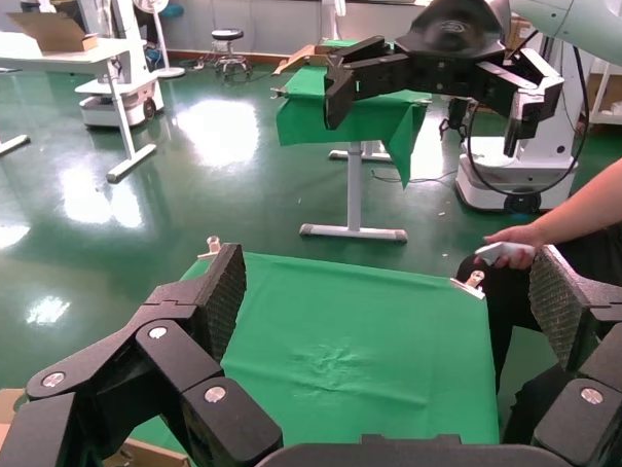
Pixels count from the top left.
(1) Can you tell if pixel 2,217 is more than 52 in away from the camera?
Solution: yes
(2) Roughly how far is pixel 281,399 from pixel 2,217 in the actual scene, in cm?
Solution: 275.7 cm
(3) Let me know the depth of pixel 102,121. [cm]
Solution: 394.4 cm
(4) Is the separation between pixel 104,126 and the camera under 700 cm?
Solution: yes
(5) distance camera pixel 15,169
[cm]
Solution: 332.4 cm
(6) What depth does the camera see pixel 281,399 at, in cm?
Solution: 67.7 cm
